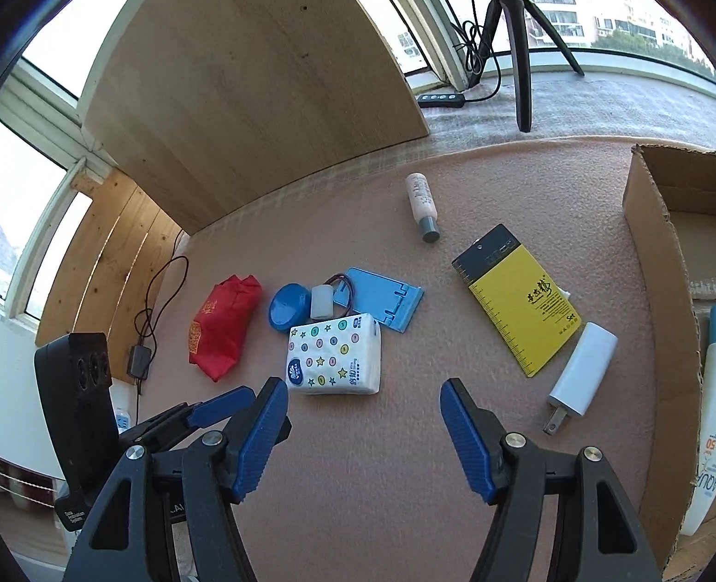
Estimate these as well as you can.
range to the red pouch near 223,325 (millimetres) = 275
the blue round lid near 288,307 depth beyond the point at 330,501 (millimetres) = 92
pixel of the white charger = 583,371
yellow card visible = Yes
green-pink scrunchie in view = No
sensor-to-point at 276,141 distance (millimetres) = 344
the point at 368,368 z distance from camera (millimetres) = 186
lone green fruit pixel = Not found
